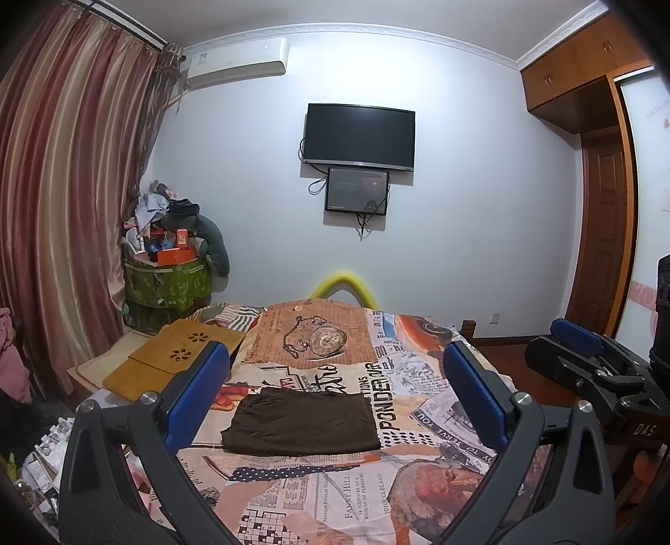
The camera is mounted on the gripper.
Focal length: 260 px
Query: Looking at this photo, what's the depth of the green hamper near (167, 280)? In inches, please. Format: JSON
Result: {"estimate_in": 53.9}
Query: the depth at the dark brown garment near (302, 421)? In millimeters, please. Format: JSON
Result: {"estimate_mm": 426}
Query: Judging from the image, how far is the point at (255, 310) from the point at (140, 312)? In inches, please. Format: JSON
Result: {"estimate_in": 42.9}
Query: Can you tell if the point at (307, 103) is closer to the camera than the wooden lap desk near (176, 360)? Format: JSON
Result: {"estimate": false}
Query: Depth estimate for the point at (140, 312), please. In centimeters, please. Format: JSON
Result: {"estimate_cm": 148.0}
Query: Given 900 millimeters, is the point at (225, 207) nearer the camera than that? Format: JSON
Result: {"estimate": false}
